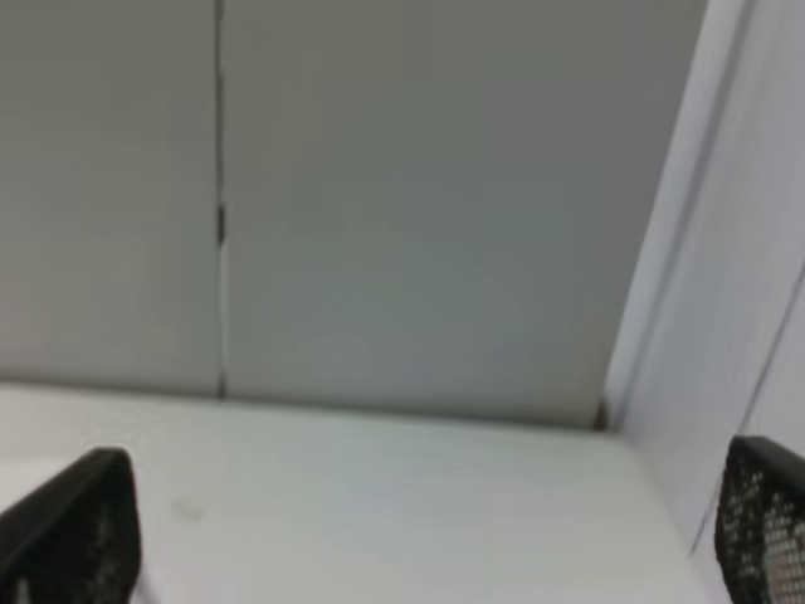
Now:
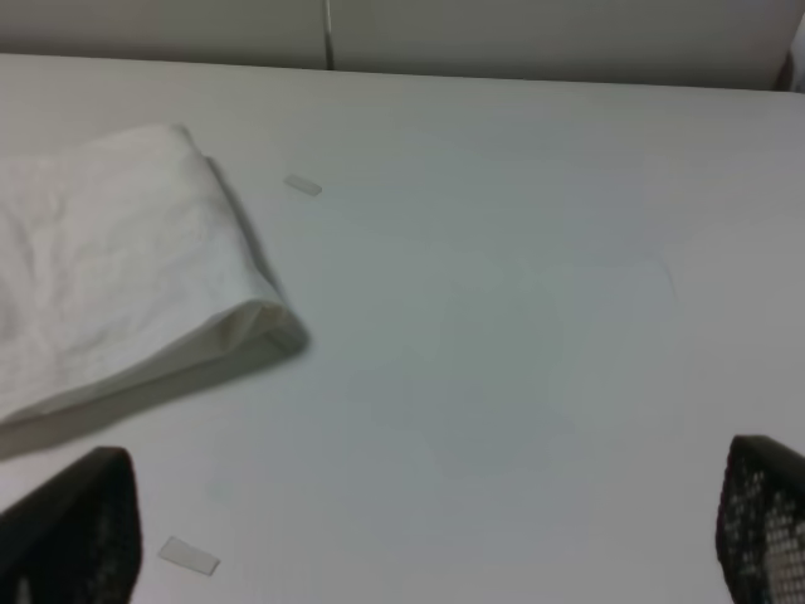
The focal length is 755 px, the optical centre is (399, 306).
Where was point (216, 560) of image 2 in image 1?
out of view
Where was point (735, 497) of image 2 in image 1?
on the gripper
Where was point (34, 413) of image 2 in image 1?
out of view
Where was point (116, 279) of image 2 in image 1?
out of view
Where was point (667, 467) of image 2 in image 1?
out of view
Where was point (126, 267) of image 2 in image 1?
out of view
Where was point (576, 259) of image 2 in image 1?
out of view
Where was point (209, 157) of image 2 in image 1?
hidden
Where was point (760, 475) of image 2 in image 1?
on the gripper
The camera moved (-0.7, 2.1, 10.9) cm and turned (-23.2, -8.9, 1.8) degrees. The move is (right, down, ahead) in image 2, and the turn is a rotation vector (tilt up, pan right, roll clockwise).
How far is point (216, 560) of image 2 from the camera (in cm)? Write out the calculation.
Same point in image 1: out of view, so can't triangulate
Depth: about 32.7 cm
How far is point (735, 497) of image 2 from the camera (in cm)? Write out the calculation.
Same point in image 1: it moves with the camera, so can't triangulate
Depth: about 11.6 cm
